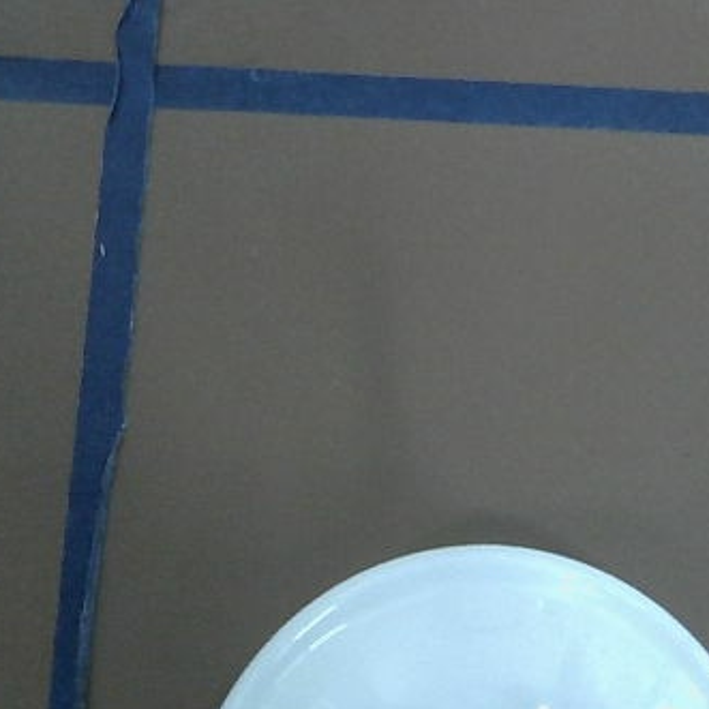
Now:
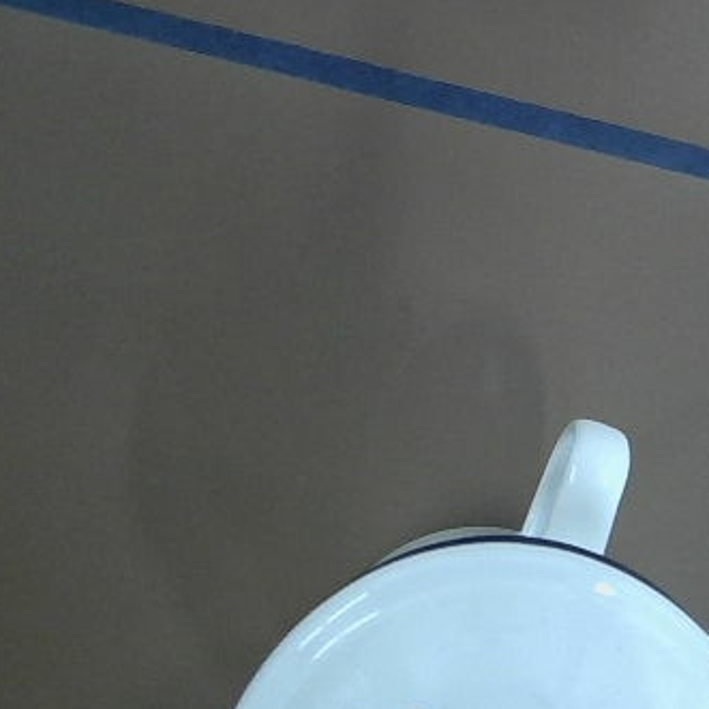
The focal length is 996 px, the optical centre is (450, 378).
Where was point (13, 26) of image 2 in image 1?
[416, 146]
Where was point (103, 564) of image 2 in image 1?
out of view
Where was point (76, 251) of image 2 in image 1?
[583, 450]
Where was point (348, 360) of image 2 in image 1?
out of view
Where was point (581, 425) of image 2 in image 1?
out of view
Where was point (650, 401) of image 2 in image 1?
out of view
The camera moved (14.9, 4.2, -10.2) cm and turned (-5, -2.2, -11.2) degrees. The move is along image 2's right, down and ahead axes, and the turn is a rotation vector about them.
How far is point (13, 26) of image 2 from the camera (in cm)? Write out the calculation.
Match in image 1: (416, 146)
Lens distortion: small
Without the rotation = (416, 146) rotated by (5, 2.2, 11.2) degrees = (509, 54)
Shift in x = 509 - 13 = 496 px
Pixels from centre = 509 - 450 = 59 px
Depth = (focal length * move right - pixels from centre * move ahead) / shift = (996 * 14.9 - 59 * (-10.2)) / 496 = (14840.4 - (-601.8)) / 496 = 15442.2 / 496 = 31.1 cm
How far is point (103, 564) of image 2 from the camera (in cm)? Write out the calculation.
Match in image 1: out of view, so can't triangulate
Depth: about 30.1 cm
